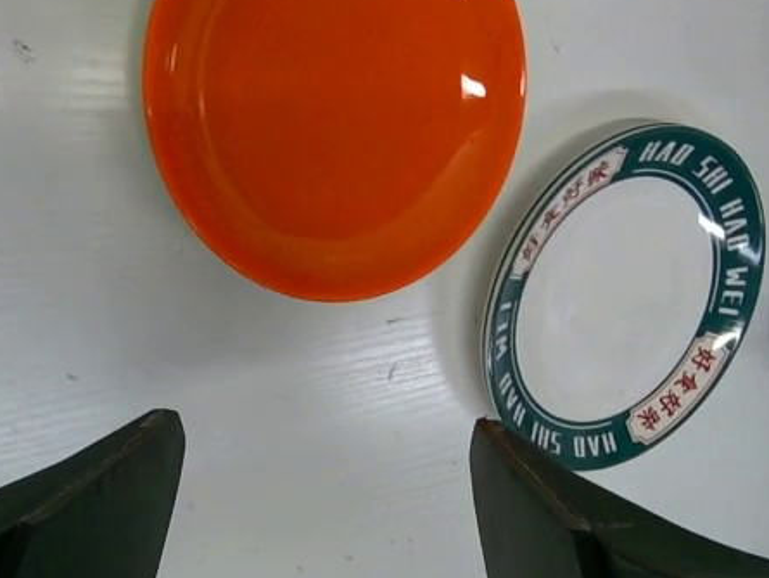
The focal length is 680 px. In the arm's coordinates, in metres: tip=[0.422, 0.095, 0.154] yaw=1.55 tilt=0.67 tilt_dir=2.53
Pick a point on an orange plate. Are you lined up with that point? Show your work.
Orange plate: at (336, 83)
Going straight down, the gripper lands at: (196, 289)
Offset right in the picture: about 0.055 m
Offset up in the picture: about 0.076 m
Picture right, in the arm's axes = (cos(yaw), sin(yaw)) = (cos(1.55), sin(1.55)) = (0.021, 1.000)
Picture up, in the arm's axes = (-sin(yaw), cos(yaw)) = (-1.000, 0.021)
Move = offset right * picture right + offset up * picture up = 0.055 * (0.021, 1.000) + 0.076 * (-1.000, 0.021) = (-0.075, 0.057) m
Goal = tip + move = (0.422, 0.095) + (-0.075, 0.057) = (0.347, 0.152) m
Length of the move = sqrt((-0.075)^2 + 0.057^2) = 0.094 m
Lined up (within 0.02 m)? 0.094 >= 0.02, so no
